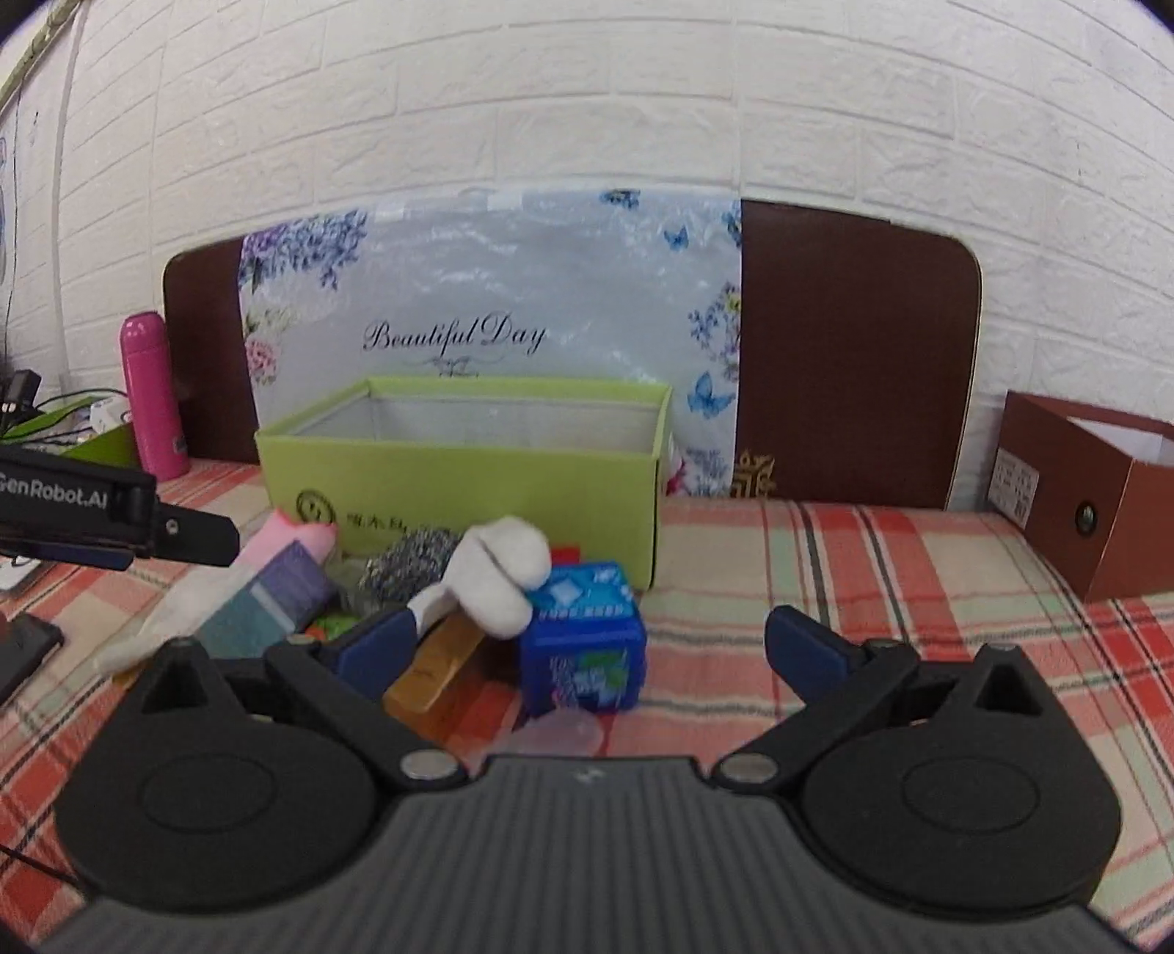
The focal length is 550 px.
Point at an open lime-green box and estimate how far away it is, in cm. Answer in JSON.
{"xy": [463, 470], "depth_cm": 30.7}
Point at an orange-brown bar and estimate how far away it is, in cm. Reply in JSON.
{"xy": [437, 668], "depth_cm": 22.6}
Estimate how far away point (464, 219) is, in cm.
40.5
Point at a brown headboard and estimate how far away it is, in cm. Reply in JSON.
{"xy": [852, 353], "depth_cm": 39.2}
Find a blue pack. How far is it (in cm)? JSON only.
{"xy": [588, 639], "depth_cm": 21.8}
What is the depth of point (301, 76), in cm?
38.6
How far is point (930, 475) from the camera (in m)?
0.41
